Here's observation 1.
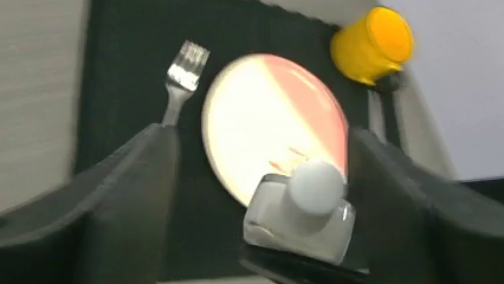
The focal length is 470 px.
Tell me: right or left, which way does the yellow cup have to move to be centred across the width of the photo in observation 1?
left
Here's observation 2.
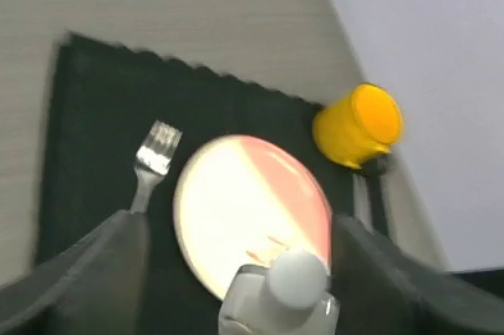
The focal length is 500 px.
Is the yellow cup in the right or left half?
right
